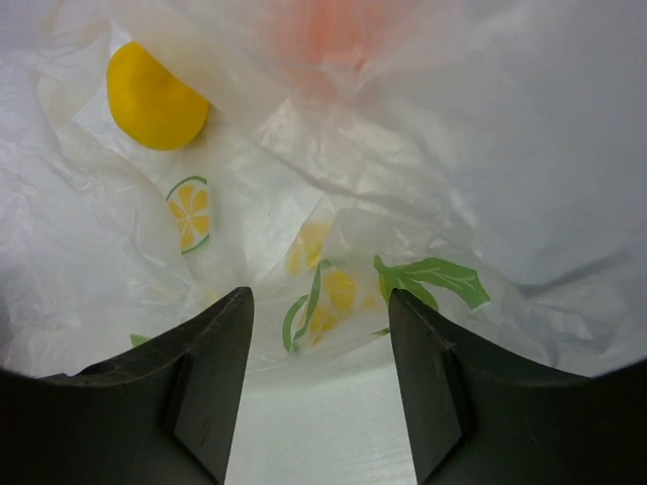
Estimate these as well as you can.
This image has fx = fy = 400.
### Has the orange fruit at [324, 35] got more than 20 inches of space between it and the camera? Reply YES or NO.
NO

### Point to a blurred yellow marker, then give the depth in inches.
not in frame

### Find the bag. Give the pixel, then the depth in inches.
[505, 152], 7.6 inches

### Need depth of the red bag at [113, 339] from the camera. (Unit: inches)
not in this picture

### At which pixel can you see a yellow fruit, and how far away, in inches?
[154, 96], 10.4 inches

